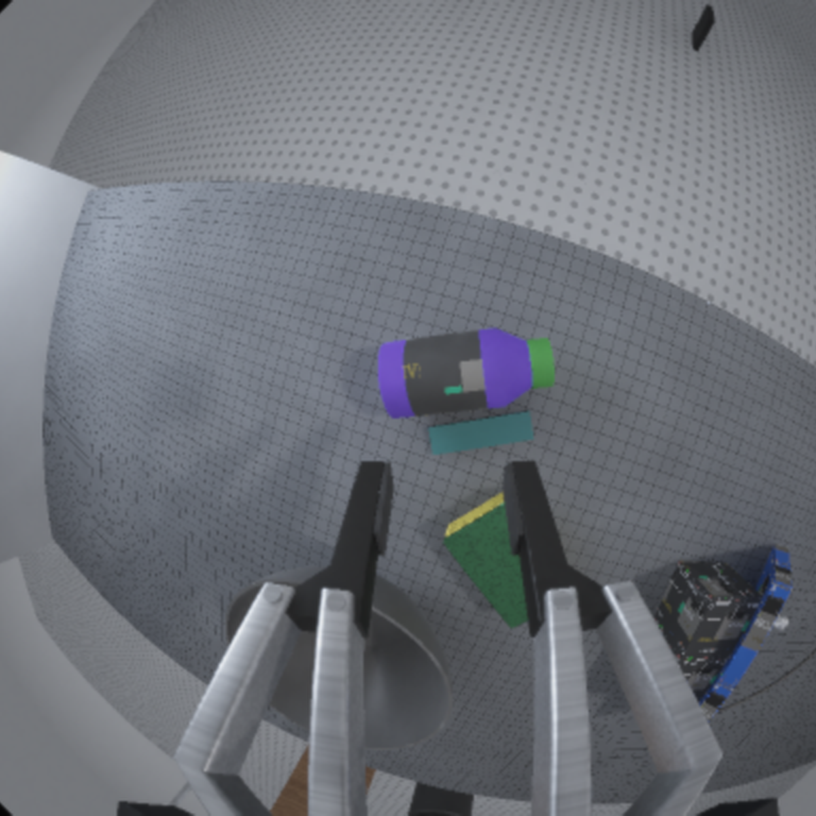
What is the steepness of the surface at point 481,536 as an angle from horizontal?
1°
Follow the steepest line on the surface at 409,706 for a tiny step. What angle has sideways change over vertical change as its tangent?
23°
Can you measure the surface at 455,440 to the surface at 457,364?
2.6 in
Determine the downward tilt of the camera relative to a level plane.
76°
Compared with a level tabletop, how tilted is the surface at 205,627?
0°
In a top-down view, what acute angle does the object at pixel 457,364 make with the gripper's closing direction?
7°
